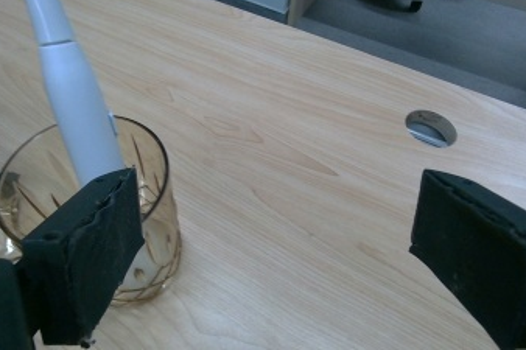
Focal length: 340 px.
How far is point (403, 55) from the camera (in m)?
1.35
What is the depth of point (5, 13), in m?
0.40
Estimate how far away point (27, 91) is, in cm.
32.6
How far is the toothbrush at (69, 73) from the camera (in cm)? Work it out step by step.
Real span ≈ 2.0 cm
Opposite edges: (43, 83), (89, 67)
Span in the image = sqrt((89 - 43)^2 + (83 - 67)^2) = 49 px
Depth = focal length * real span / span in the image = 340 * 2.0 / 49 = 13.9 cm
